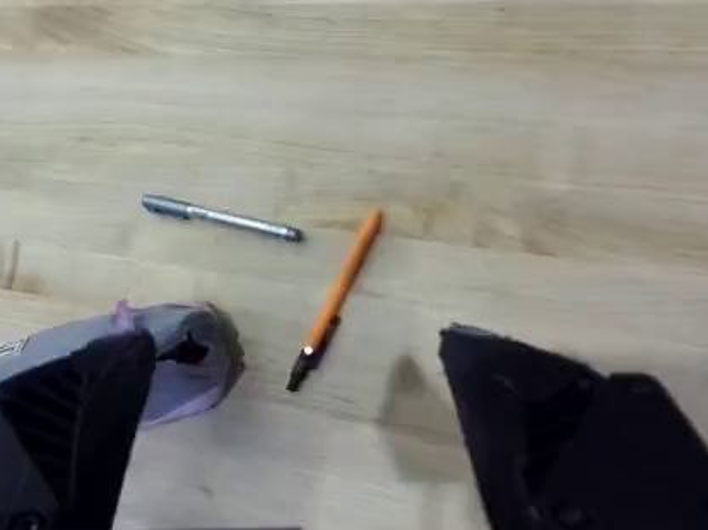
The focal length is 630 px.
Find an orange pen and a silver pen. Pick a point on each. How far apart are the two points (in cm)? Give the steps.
Orange pen: pixel (325, 323), depth ≈ 45.3 cm
Silver pen: pixel (166, 206), depth ≈ 51.2 cm
Offset in the image plane ≈ 15.8 cm
Depth offset = 51.2 - 45.3 = 5.9 cm
Distance = sqrt(offset in the image plane^2 + depth offset^2) = sqrt(15.8^2 + 5.9^2) = 16.9 cm
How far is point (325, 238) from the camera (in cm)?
47.2
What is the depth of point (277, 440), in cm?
46.1
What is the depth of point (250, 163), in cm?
50.3
